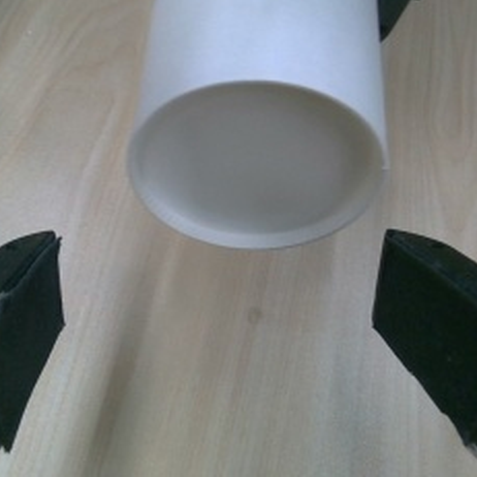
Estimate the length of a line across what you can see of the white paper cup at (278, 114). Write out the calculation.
Physical size ≈ 4.8 cm
Edge pixels: (137, 114), (383, 114)
Size in the image = 383 - 137 = 246 px
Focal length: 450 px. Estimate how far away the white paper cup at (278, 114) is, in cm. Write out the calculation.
Distance = focal length * physical size / size in the image = 450 * 4.8 / 246 = 8.8 cm
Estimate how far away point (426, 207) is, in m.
0.196
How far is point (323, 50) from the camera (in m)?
0.083
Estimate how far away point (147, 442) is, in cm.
14.6
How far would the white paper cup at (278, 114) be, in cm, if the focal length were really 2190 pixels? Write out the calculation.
Distance = focal length * physical size / size in the image = 2190 * 4.8 / 246 = 42.7 cm
